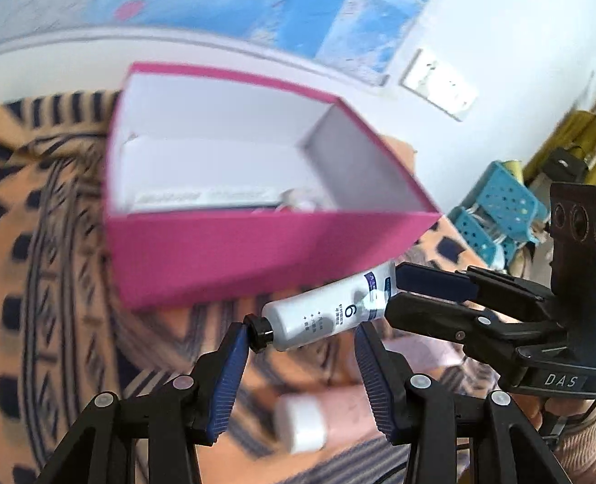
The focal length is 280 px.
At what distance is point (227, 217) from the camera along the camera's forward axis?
13.5cm

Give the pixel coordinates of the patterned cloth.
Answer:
(29, 255)

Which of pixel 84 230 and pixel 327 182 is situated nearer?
pixel 84 230

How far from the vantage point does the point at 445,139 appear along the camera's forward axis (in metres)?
0.57

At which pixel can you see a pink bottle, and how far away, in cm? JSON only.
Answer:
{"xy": [302, 424], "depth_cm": 14.3}

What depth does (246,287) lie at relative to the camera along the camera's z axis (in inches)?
8.27

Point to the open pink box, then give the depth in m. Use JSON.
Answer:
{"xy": [256, 251], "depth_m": 0.173}

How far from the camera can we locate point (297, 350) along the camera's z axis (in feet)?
0.68

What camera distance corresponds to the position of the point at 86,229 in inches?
7.66

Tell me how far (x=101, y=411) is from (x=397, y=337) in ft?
0.85

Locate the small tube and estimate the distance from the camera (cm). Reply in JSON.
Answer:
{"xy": [325, 315], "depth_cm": 13.3}

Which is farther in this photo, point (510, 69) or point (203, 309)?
point (510, 69)

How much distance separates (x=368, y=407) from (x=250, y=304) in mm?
122

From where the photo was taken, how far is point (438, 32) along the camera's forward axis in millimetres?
339

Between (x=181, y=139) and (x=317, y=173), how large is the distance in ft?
0.63

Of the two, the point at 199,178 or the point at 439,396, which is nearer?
the point at 439,396

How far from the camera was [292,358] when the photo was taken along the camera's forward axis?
20.2 centimetres

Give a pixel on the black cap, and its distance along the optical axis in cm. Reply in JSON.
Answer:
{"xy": [259, 333], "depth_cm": 11.4}

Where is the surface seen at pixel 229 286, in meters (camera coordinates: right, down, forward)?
(-0.050, 0.032, 0.196)

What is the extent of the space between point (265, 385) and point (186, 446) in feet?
0.46

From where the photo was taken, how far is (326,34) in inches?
12.28

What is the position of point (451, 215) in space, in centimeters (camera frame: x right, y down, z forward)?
(53.9, -9.7, 88.1)
